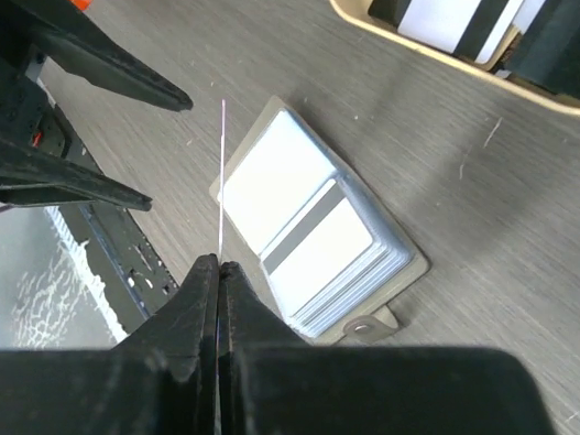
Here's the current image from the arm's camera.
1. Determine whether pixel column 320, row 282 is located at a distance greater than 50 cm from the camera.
no
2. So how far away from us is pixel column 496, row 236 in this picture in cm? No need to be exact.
27
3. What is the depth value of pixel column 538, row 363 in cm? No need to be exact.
26
